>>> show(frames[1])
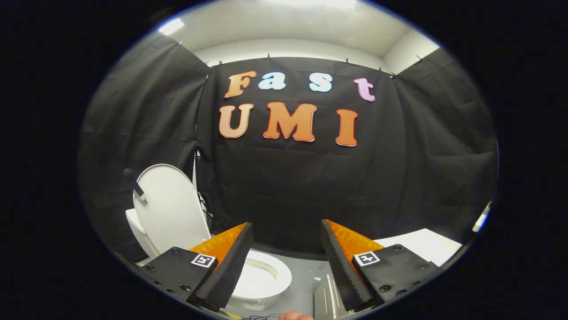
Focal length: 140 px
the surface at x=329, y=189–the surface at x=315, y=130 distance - 20.7 inches
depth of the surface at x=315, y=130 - 42.0 inches
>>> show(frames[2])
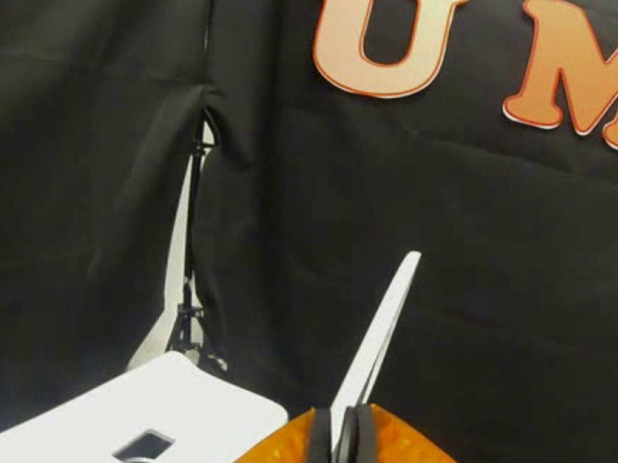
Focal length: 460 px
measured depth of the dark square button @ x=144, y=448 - 17.0 inches
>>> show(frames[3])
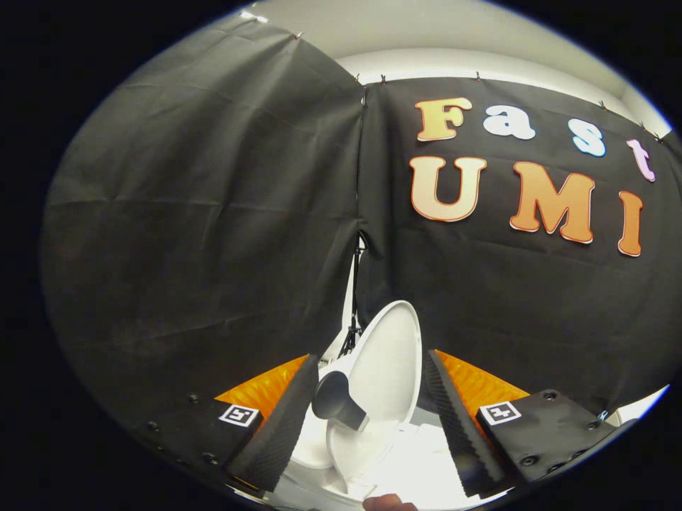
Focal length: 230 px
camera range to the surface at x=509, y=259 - 32.0 inches
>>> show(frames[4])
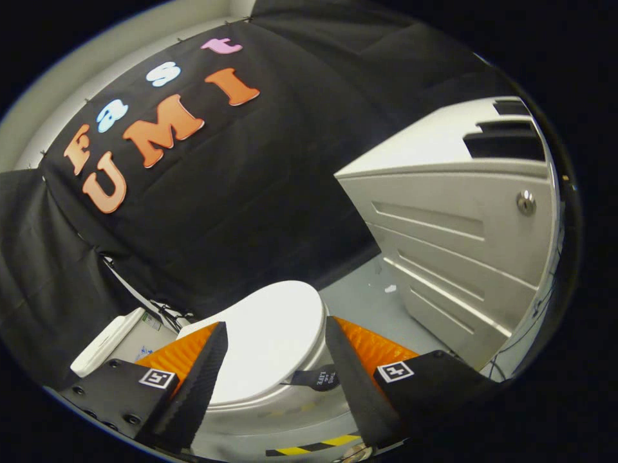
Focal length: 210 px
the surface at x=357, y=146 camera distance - 41.8 inches
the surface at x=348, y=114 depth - 37.8 inches
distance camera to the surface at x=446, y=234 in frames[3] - 40.3 inches
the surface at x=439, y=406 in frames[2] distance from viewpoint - 45.9 inches
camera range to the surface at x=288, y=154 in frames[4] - 39.7 inches
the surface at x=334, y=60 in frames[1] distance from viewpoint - 38.3 inches
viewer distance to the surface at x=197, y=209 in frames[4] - 40.5 inches
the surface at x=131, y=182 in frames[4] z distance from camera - 33.1 inches
